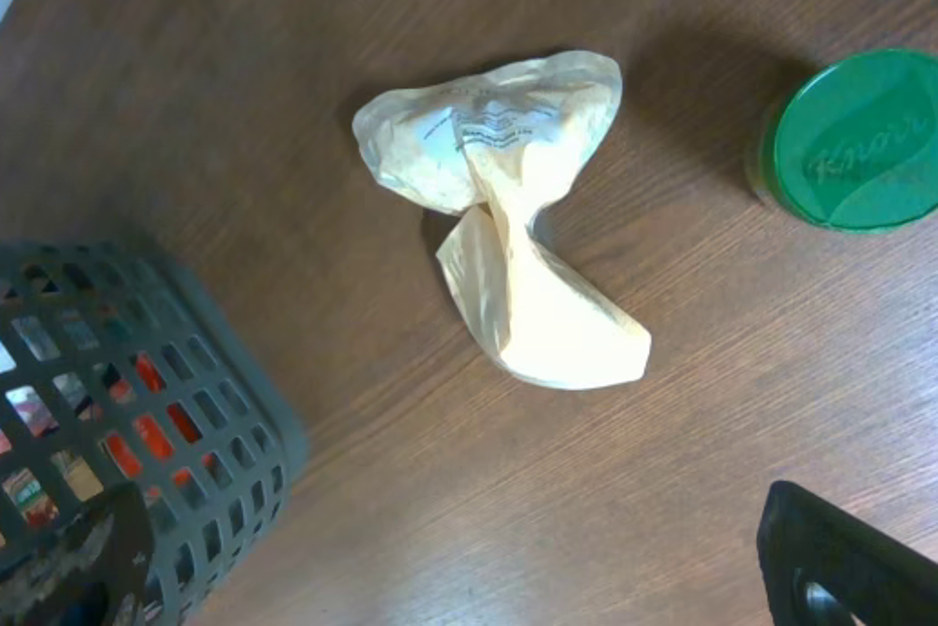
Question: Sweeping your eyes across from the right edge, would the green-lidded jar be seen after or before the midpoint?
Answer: before

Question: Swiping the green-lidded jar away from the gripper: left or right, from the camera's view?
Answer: right

